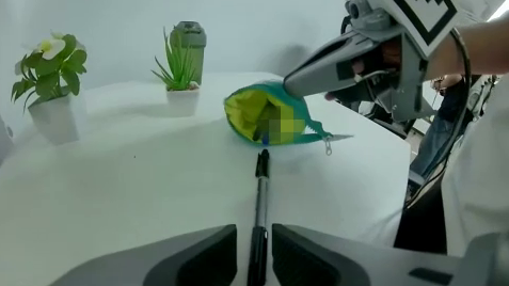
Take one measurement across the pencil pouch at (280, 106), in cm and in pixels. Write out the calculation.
Real span ≈ 8.3 cm
Edge pixels: (279, 80), (283, 144)
Span in the image = √((283 - 279)² + (144 - 80)²) = 64 px
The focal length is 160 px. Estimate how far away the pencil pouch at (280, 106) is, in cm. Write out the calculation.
Depth = focal length × real span / span in the image = 160 × 8.3 / 64 = 20.8 cm
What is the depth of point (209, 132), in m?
0.225
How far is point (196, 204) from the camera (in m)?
0.132
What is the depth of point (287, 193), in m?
0.159
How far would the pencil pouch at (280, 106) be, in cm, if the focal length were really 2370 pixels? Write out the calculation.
Depth = focal length × real span / span in the image = 2370 × 8.3 / 64 = 307.4 cm
